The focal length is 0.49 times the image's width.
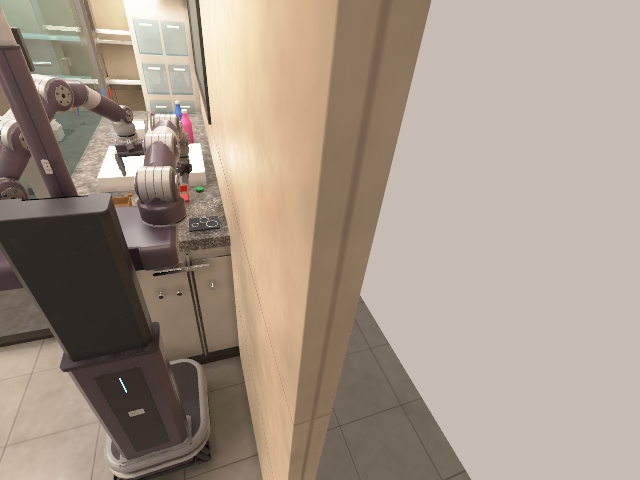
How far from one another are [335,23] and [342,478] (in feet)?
5.955

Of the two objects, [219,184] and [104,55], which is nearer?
[219,184]

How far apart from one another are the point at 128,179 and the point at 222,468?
4.793 ft

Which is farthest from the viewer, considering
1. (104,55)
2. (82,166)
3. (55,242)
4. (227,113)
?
(104,55)

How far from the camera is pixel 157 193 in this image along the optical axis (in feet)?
2.957

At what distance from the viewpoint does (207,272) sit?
5.040 feet

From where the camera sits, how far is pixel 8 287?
797mm

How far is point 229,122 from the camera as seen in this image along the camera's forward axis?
0.868m

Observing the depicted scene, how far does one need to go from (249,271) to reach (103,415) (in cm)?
73.6

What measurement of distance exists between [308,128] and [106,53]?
10.599ft

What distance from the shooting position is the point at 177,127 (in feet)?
3.650

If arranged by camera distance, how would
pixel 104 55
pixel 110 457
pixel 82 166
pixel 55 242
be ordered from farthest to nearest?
1. pixel 104 55
2. pixel 82 166
3. pixel 110 457
4. pixel 55 242

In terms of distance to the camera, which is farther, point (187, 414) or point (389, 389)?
point (389, 389)

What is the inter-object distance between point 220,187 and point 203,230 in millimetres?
303

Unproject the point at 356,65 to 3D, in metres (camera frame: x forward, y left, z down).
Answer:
(0.230, -0.026, -0.124)

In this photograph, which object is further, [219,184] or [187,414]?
[219,184]

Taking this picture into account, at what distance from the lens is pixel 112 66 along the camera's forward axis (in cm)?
268.3

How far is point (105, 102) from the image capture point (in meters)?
1.057

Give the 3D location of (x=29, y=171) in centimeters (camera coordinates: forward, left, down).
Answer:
(136.0, 122.4, -28.9)

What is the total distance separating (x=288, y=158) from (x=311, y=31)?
0.133 m

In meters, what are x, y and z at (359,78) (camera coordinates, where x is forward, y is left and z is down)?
(0.236, -0.029, -0.118)

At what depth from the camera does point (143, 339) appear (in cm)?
94.2

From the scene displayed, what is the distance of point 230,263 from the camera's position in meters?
1.551
